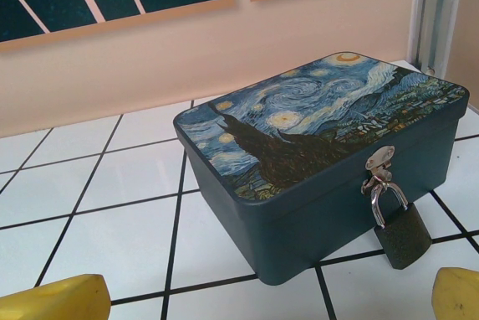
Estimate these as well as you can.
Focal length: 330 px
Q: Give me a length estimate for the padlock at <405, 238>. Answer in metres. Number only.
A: 0.052
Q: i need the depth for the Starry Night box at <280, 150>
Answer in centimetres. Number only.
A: 19.3
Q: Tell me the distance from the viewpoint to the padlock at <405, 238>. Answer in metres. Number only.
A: 0.194
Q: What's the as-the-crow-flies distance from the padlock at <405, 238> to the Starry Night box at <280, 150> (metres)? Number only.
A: 0.090
